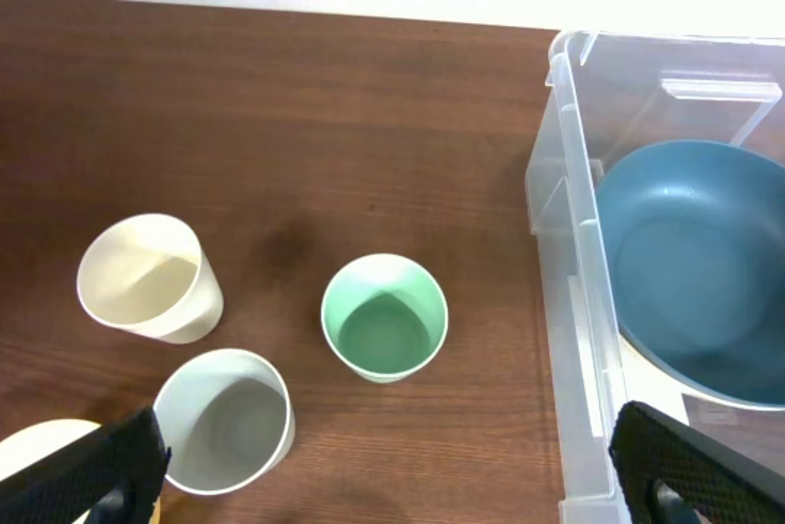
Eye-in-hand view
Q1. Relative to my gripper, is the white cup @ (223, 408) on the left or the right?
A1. left

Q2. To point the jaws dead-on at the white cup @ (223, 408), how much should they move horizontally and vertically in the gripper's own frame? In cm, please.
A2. 12.2 centimeters left and 17.1 centimeters down

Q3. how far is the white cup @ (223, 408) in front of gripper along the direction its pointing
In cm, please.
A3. about 18.8 centimeters

